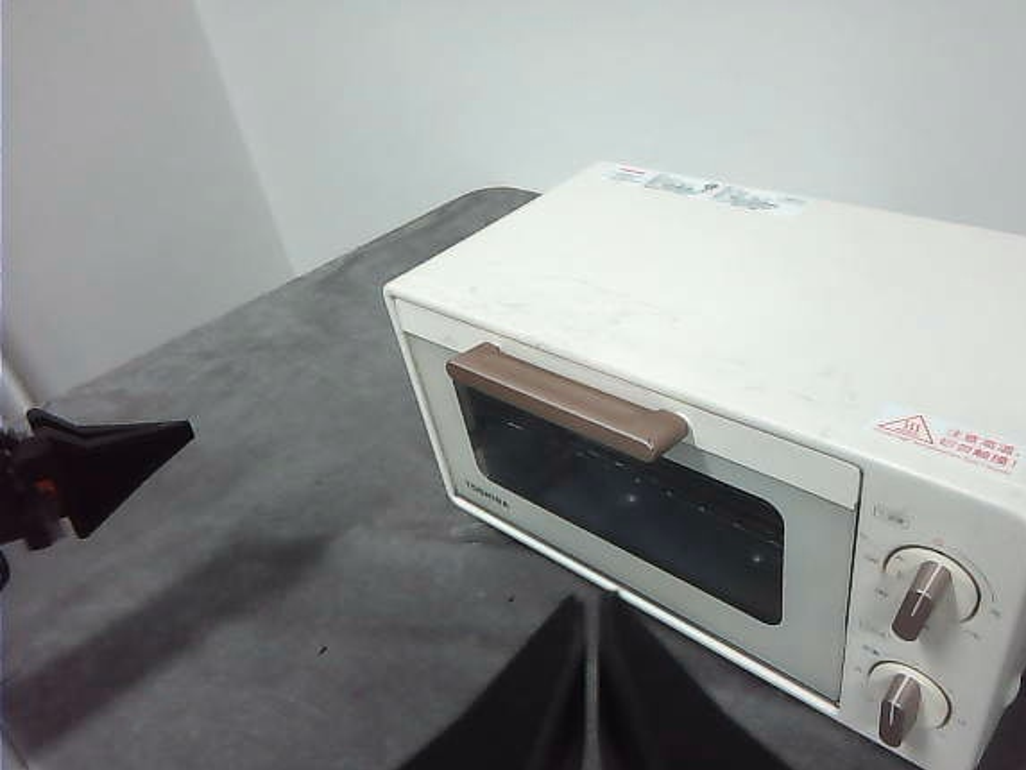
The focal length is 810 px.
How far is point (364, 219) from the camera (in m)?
1.321
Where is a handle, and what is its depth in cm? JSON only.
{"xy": [638, 430], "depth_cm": 36.0}
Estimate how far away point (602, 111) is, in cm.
91.0
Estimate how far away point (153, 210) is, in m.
1.348
